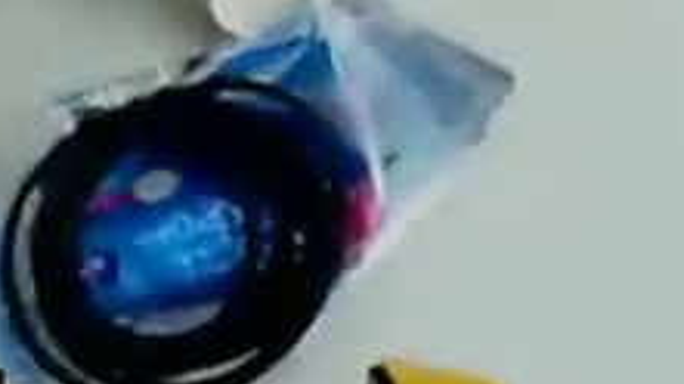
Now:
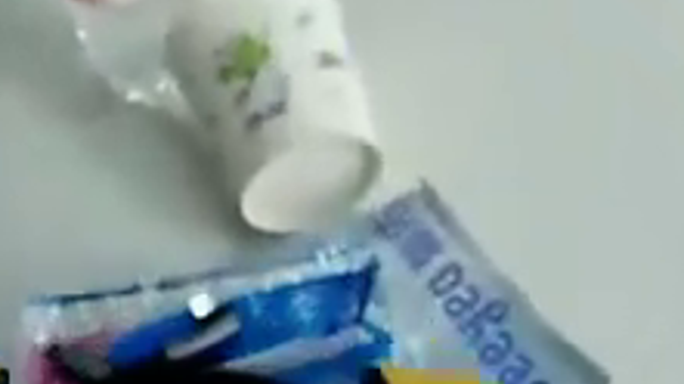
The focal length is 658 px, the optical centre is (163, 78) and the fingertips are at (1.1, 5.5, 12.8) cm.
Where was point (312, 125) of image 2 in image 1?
out of view
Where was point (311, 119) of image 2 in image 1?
out of view
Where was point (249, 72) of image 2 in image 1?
out of view
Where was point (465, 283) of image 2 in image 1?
[388, 31]
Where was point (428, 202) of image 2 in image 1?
out of view
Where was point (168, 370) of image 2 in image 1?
[171, 95]
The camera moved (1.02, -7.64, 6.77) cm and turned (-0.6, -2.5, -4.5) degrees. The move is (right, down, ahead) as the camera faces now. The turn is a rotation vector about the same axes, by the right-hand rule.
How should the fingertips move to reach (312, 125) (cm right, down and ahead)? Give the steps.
Match in image 1: out of view, so can't triangulate
Depth by eye ≈ 20.6 cm
Right of the camera = (x - centre x) * depth / focal length = (312 - 163) * 20.6 / 658 = 4.7 cm
Down from the camera = (y - centre y) * depth / focal length = (125 - 78) * 20.6 / 658 = 1.5 cm
Offset = (right, down, depth) - fingertips = (4.7, 1.5, 20.6) - (1.1, 5.5, 12.8) = (3.6, -4.0, 7.8) cm
Between the fingers? no
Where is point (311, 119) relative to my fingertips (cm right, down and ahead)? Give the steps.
Match in image 1: out of view, so can't triangulate
Depth by eye ≈ 20.8 cm
Right of the camera = (x - centre x) * depth / focal length = (311 - 163) * 20.8 / 658 = 4.7 cm
Down from the camera = (y - centre y) * depth / focal length = (119 - 78) * 20.8 / 658 = 1.3 cm
Offset = (right, down, depth) - fingertips = (4.7, 1.3, 20.8) - (1.1, 5.5, 12.8) = (3.6, -4.2, 8.0) cm
Between the fingers? no
